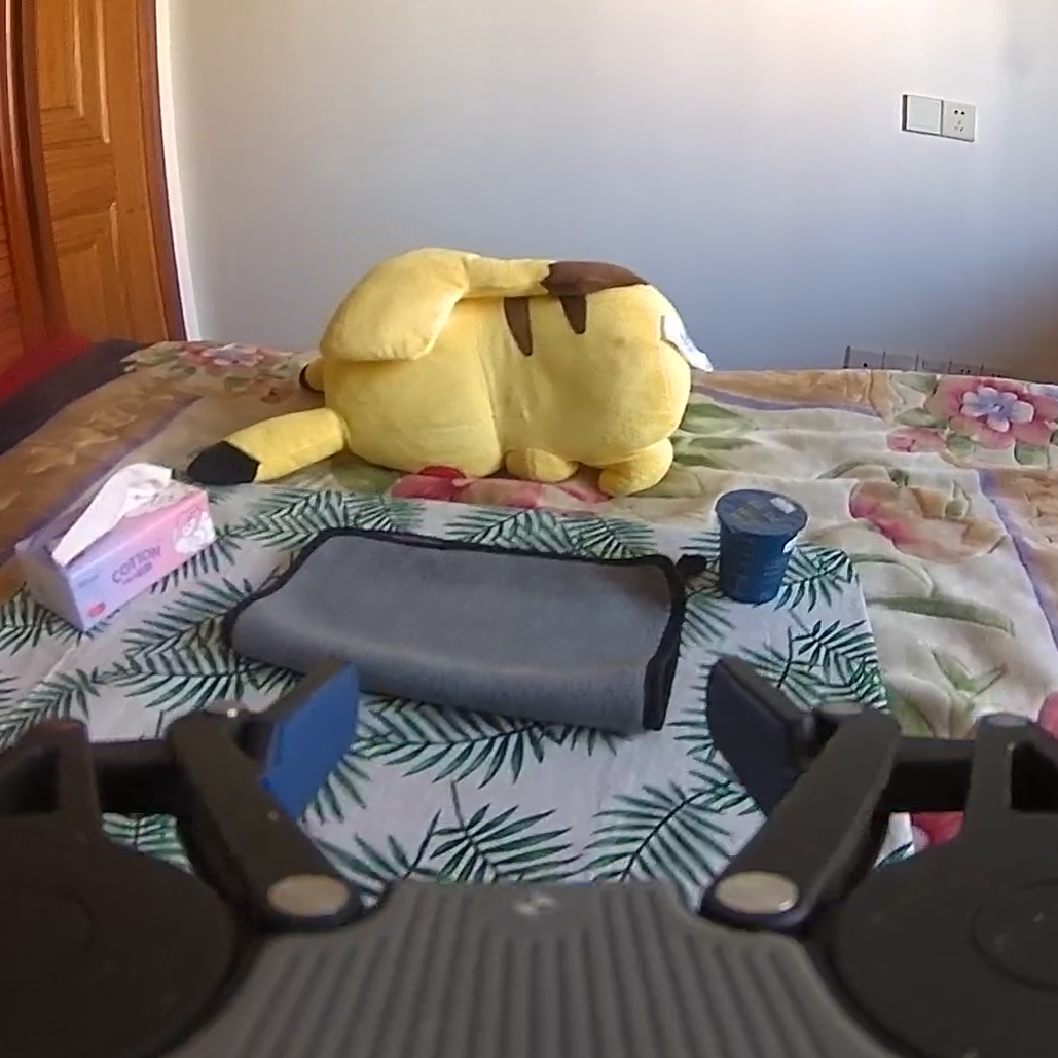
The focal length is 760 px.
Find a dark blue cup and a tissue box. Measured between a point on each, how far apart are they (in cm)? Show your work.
Dark blue cup: pixel (758, 521), depth ≈ 53.3 cm
Tissue box: pixel (158, 540), depth ≈ 56.5 cm
Offset across the image ≈ 46.7 cm
Depth offset = 56.5 - 53.3 = 3.2 cm
Total distance = sqrt(offset across the image^2 + depth offset^2) = sqrt(46.7^2 + 3.2^2) = 46.8 cm
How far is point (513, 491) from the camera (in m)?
0.748
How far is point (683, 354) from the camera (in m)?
0.733
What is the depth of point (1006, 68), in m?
1.244
